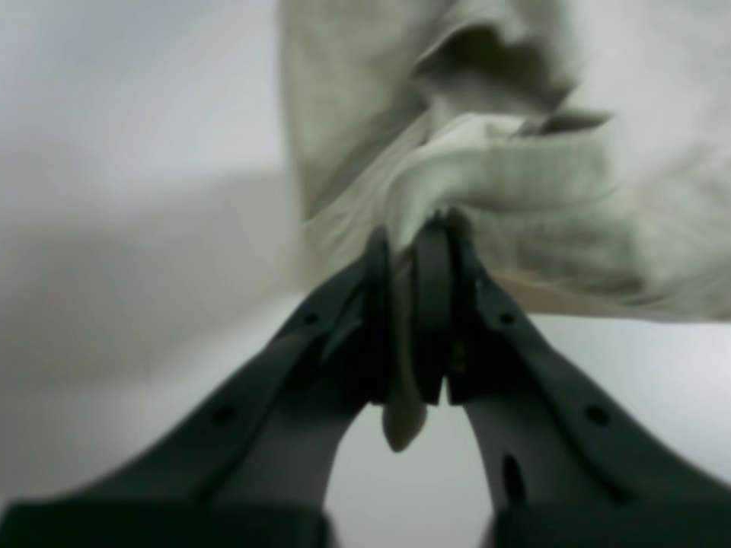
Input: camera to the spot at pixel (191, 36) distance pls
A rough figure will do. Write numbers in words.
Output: Two hundred thirty-eight millimetres.
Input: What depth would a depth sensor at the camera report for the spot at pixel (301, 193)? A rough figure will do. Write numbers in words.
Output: Two hundred eleven millimetres.
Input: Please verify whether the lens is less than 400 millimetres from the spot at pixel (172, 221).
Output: Yes.
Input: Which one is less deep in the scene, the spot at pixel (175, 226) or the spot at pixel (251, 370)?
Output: The spot at pixel (251, 370).
